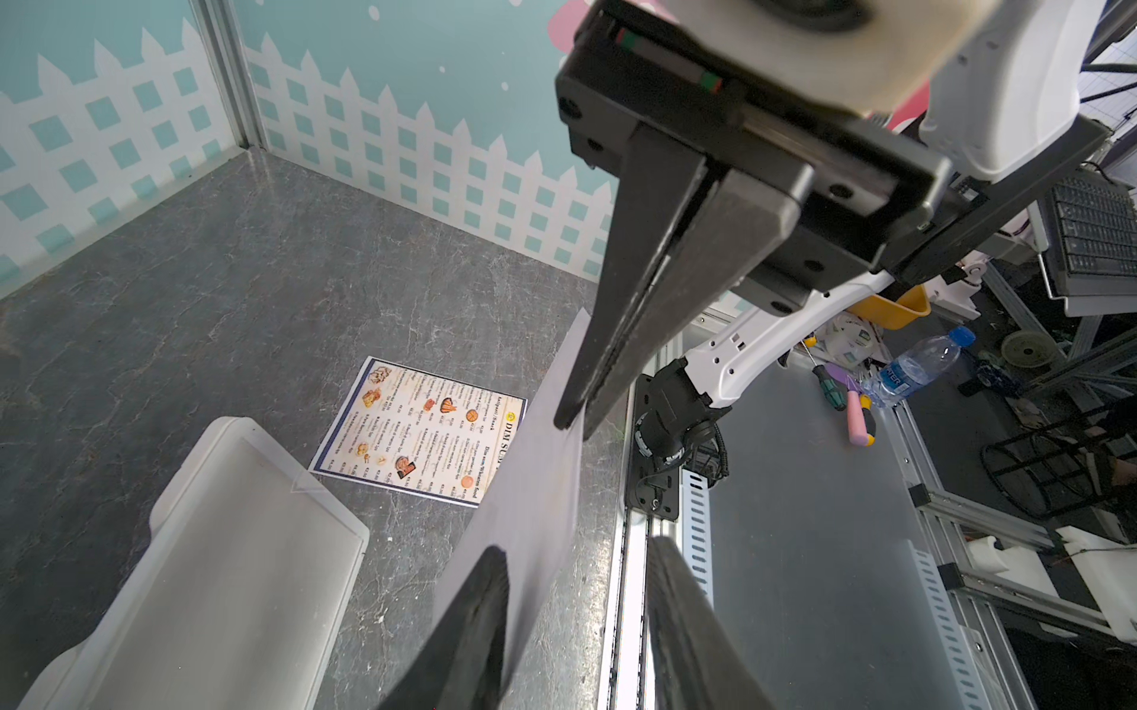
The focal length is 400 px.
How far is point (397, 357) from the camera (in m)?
0.522
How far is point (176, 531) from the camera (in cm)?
19.6
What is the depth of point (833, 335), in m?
0.803
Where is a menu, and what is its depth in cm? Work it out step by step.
Location: (420, 435)
Edge pixels: (402, 490), (434, 375)
Size in pixels = √((434 − 402)² + (490 − 375)²) = 119 px
Real size ≈ 13.9 cm
Depth = focal length × real size ÷ size in pixels = 400 × 13.9 ÷ 119 = 46.7 cm
